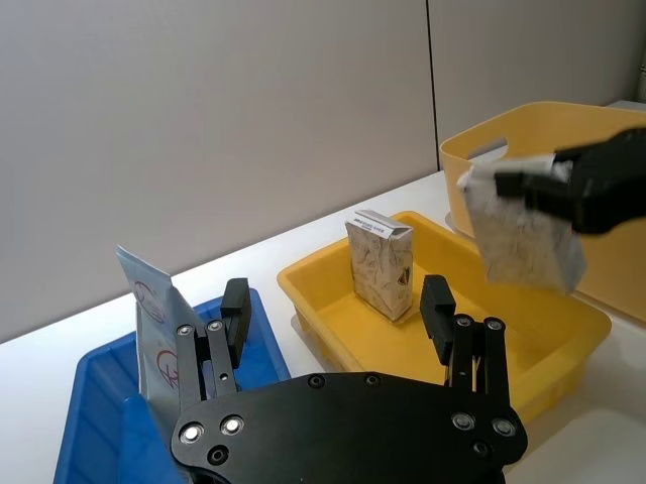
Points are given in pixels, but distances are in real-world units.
1. How far do you reckon the spot at pixel (567, 107) is from the spot at pixel (110, 173)?
58.9 centimeters
2. How far do you reckon the spot at pixel (178, 143) is from the spot at pixel (199, 364)?
41.2 centimeters
3. How far do you reckon the spot at pixel (389, 114) is from the spot at pixel (15, 44)?
47.0 centimeters
4. If I'm looking through this camera, how far away is the spot at pixel (110, 173)?
47.4 centimeters
5. how far away is the spot at pixel (15, 44) from the camera in this shot
38.5 centimeters
6. Can you tell how far the spot at pixel (199, 364) is from the camera?
14.5 centimeters
